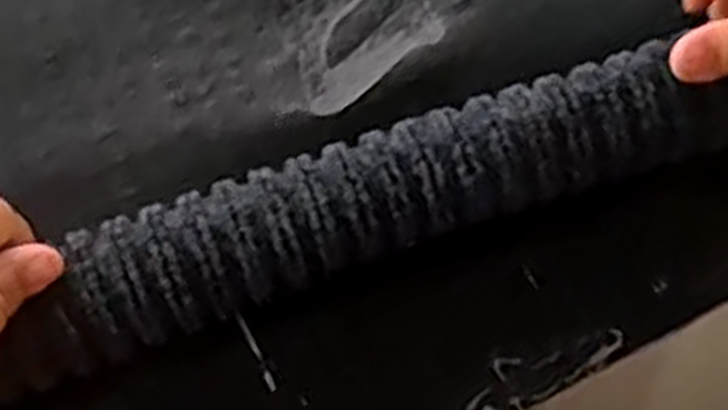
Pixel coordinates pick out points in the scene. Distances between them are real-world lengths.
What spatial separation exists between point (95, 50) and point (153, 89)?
3.4 centimetres

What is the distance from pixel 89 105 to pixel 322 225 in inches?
5.26

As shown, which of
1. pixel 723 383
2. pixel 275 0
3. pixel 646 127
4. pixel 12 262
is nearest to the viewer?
pixel 12 262

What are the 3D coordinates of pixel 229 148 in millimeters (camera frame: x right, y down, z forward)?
(-60, -25, 501)

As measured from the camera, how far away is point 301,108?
20.02 inches

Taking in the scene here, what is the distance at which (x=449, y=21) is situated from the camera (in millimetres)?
522

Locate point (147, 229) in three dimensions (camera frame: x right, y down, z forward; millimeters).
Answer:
(-87, 10, 451)

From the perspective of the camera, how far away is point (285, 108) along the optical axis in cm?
50.9

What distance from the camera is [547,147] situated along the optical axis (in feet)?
1.53

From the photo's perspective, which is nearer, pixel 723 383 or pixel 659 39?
pixel 659 39

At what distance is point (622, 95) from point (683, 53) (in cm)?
3.1

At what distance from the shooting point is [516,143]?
1.527 ft

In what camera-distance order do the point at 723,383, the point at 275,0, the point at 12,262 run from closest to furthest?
the point at 12,262, the point at 275,0, the point at 723,383

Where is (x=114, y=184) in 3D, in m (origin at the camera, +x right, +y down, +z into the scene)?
(-0.110, -0.009, 0.497)

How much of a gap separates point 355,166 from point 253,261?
0.06 m

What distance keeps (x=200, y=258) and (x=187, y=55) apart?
0.12m

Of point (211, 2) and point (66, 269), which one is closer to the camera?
point (66, 269)

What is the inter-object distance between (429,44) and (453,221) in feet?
0.31

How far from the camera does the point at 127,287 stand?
1.453ft

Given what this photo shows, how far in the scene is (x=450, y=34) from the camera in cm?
51.8

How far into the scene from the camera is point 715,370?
1.44m

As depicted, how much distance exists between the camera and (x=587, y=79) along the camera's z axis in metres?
0.48

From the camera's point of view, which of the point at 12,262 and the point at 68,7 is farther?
the point at 68,7
